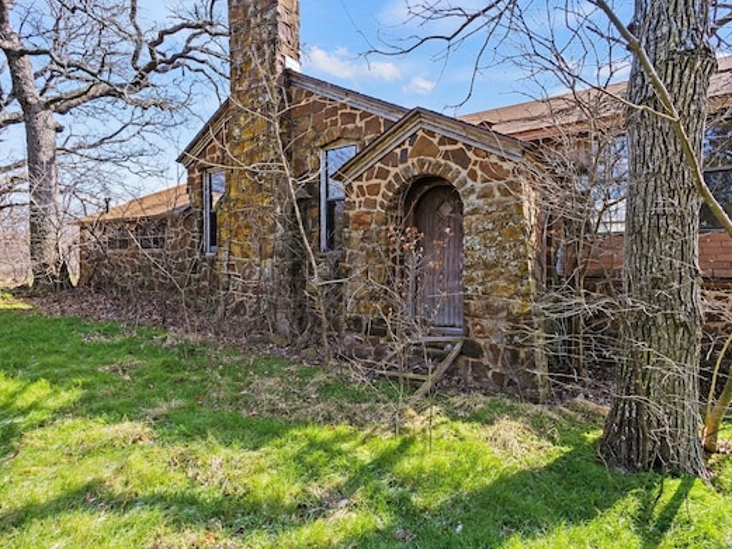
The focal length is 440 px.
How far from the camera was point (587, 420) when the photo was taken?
15.4ft

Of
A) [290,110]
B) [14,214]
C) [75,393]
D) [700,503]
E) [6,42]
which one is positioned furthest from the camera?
[14,214]

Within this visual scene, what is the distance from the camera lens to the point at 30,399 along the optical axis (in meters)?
5.17

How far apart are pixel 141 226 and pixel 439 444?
34.8 feet

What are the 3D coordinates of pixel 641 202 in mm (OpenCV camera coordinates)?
(2213, -576, 3489)

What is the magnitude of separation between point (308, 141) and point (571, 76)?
6.20 m

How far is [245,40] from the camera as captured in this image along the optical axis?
9191 mm

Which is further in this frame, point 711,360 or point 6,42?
point 6,42

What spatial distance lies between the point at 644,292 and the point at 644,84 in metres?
1.65

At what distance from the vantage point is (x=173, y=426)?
4.54 metres

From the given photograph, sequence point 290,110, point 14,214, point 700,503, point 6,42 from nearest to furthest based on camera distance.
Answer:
point 700,503, point 290,110, point 6,42, point 14,214

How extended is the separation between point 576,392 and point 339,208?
17.3 feet

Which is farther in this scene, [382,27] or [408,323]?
[408,323]

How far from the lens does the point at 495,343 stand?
574 cm

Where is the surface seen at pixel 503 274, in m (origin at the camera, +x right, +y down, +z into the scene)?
(1.78, 0.00, 5.65)

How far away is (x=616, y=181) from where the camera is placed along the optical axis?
4.69m

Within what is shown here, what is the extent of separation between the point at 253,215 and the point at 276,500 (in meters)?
6.56

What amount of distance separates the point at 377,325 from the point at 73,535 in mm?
4539

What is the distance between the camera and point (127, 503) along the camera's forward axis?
331 cm

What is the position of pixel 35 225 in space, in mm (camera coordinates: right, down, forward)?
(-8764, -1310, 12064)

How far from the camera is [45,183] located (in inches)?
485

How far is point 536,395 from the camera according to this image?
5.37 m
